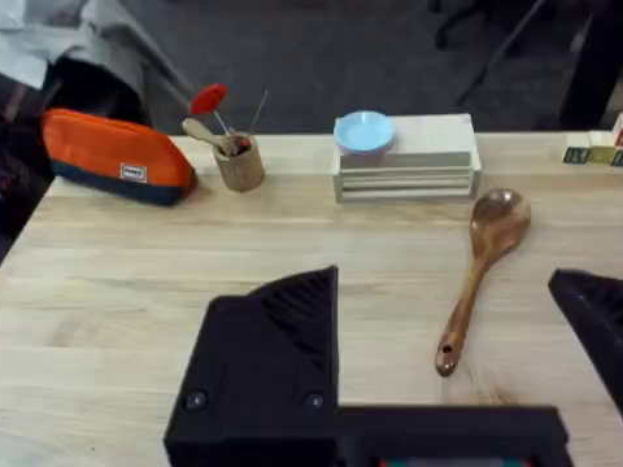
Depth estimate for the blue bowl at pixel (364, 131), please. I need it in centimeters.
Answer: 61.5
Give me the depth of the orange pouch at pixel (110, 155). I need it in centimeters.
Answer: 63.3
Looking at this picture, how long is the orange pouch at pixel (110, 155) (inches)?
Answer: 9.1
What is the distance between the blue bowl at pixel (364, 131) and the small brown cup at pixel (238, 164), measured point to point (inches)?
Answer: 6.8
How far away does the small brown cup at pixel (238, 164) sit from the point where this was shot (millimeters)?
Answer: 628
